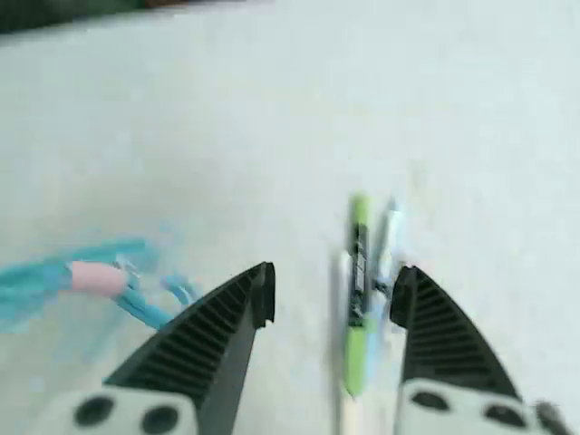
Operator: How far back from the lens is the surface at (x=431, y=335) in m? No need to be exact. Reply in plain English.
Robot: Approximately 0.10m.
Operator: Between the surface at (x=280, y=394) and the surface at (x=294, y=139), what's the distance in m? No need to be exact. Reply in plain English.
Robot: That's roughly 0.21m.
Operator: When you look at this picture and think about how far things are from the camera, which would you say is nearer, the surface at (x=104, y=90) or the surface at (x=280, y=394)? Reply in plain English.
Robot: That would be the surface at (x=280, y=394).
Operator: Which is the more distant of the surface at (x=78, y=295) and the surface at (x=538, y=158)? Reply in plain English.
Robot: I'd go with the surface at (x=78, y=295).
